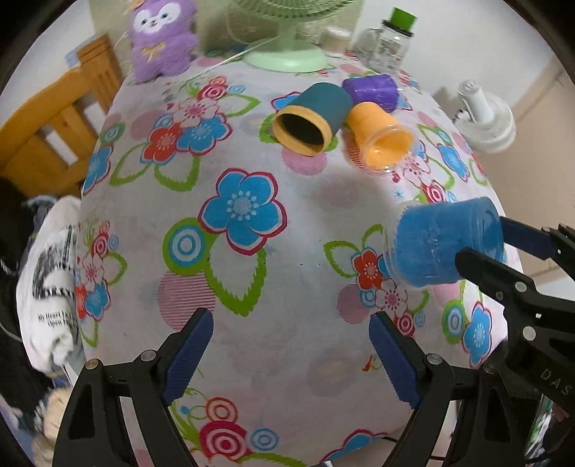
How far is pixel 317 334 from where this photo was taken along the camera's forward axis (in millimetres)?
187

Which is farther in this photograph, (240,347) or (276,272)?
(276,272)

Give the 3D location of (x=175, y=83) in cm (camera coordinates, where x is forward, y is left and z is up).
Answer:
(26.8, 20.1, 29.6)

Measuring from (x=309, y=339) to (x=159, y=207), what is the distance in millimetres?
200

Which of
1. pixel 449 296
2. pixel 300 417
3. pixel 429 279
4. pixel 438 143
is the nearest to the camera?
pixel 429 279

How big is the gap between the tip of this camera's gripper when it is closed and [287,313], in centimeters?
6.2

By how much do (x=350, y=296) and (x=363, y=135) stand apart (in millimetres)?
172

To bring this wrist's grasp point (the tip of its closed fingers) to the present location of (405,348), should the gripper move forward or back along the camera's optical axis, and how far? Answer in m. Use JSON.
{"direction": "back", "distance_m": 0.053}

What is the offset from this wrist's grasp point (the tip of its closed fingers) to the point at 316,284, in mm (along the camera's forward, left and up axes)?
(70, -25, 3)

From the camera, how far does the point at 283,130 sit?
0.234m

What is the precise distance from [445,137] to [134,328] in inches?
22.30

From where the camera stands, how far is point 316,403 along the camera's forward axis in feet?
0.547

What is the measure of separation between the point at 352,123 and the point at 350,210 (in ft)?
0.386

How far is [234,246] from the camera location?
20.1 centimetres

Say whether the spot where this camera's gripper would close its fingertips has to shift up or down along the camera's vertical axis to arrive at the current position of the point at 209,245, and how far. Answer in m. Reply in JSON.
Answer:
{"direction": "up", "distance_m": 0.039}

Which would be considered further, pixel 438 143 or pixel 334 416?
pixel 438 143

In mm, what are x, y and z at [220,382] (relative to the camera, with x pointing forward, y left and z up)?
(163, 60, -116)

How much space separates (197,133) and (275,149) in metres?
0.105

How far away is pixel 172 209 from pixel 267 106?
0.194 m

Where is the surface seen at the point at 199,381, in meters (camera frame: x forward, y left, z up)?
(0.160, 0.080, -0.117)

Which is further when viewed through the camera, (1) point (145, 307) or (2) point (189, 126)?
(2) point (189, 126)

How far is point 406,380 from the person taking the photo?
66 millimetres

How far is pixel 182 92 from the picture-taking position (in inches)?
10.24

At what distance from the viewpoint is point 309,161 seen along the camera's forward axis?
0.240m

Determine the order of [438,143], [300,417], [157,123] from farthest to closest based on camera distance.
1. [438,143]
2. [157,123]
3. [300,417]

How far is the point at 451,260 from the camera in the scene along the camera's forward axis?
0.112 meters

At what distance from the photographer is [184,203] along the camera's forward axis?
0.207 meters
